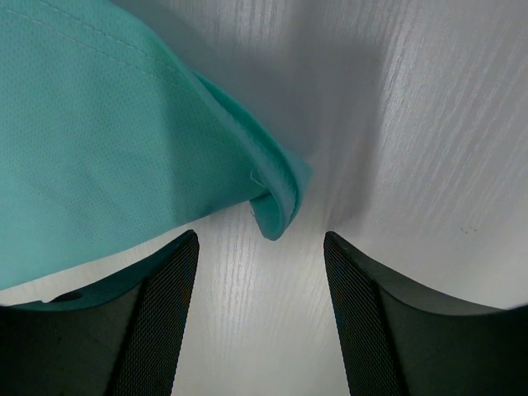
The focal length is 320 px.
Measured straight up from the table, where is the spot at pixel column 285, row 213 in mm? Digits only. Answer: 26
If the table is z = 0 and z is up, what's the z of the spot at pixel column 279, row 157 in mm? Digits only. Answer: 18
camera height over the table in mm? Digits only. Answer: 120
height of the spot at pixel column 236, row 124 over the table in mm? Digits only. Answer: 19
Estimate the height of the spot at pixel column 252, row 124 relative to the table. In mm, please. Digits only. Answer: 16
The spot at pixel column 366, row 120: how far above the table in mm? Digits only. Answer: 0
